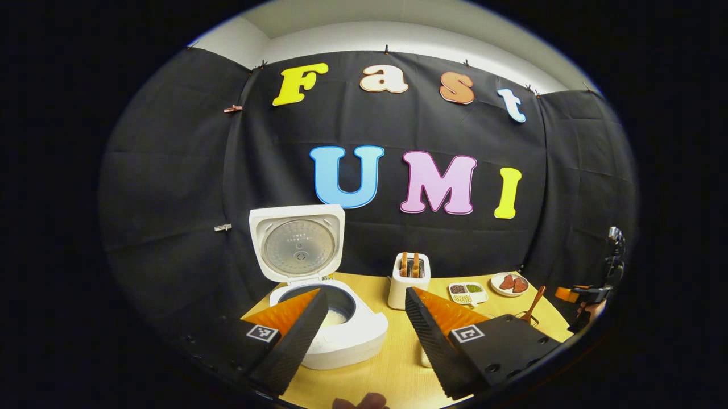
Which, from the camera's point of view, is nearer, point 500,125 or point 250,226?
point 250,226

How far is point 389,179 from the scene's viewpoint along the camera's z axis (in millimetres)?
796

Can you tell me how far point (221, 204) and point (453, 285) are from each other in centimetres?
125.3

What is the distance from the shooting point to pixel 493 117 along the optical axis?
67.4 centimetres

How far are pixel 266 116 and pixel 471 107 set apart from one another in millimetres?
1077

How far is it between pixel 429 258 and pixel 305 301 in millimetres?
830

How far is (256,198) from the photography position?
83.4 cm

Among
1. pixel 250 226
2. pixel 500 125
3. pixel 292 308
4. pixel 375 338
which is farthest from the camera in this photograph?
pixel 500 125

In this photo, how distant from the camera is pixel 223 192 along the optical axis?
783mm

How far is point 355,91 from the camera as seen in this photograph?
0.726 meters

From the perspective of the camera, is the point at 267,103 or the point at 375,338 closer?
the point at 375,338

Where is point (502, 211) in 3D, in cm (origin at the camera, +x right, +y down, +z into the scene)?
(72.6, 1.7, 76.1)

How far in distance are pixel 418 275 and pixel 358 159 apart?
23.32 inches

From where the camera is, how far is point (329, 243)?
1.644 ft

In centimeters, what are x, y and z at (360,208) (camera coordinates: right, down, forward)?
(-2.0, 0.3, 82.0)

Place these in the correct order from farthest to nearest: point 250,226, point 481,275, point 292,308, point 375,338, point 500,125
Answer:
point 481,275
point 500,125
point 250,226
point 375,338
point 292,308

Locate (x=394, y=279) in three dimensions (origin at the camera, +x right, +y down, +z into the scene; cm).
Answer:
(9.7, 26.3, 54.1)

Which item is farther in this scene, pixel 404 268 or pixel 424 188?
pixel 424 188

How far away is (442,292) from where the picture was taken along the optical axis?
2.098 feet

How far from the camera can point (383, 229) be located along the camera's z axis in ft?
2.730

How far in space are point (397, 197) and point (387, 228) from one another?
16.7 cm

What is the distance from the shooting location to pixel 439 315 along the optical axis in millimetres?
88

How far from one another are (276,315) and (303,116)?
92.4cm
